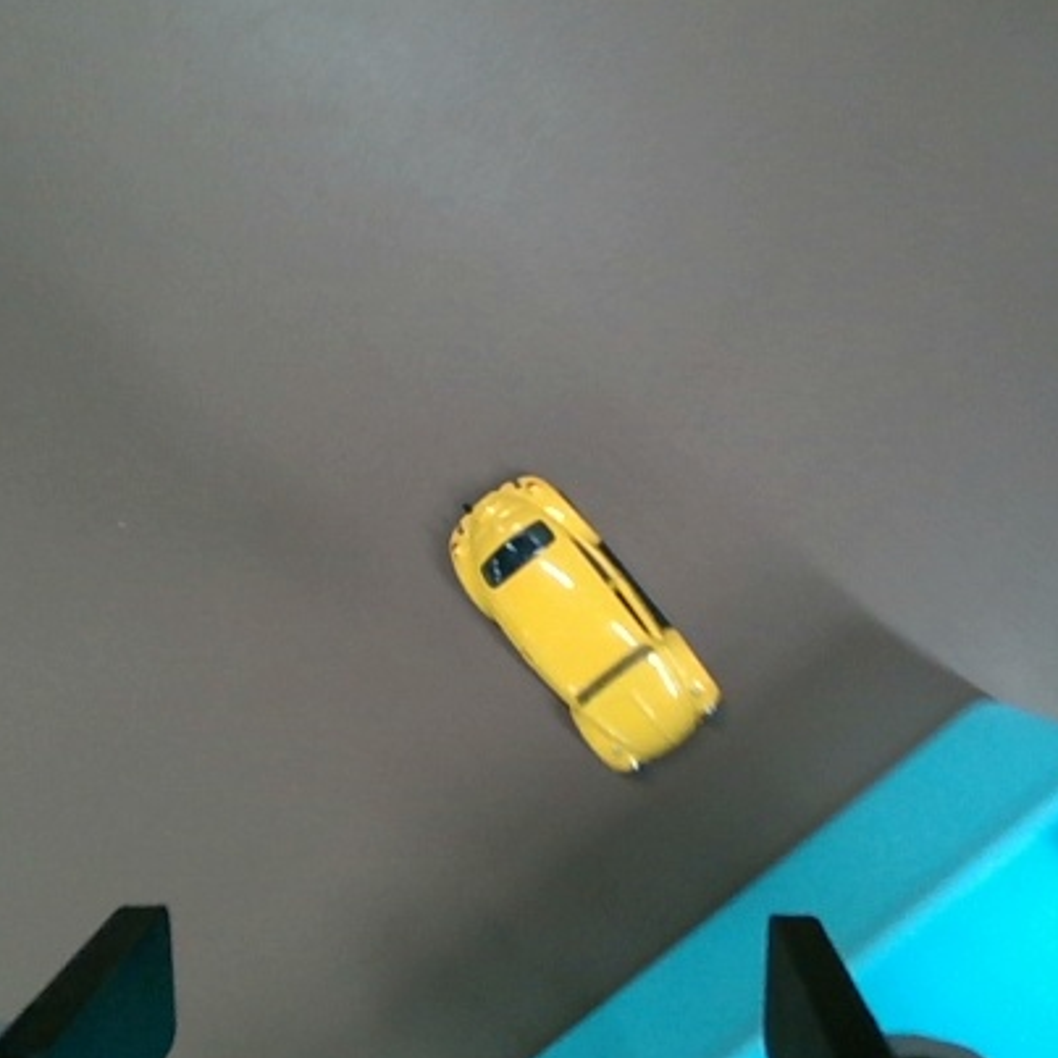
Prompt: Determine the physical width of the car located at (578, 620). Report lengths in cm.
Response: 4.4 cm

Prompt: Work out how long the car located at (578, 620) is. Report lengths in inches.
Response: 4.1 in

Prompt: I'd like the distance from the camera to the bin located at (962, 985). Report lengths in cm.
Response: 35.9 cm

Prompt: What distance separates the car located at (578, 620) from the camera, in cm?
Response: 32.1 cm

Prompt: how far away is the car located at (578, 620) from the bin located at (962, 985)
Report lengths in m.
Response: 0.195 m

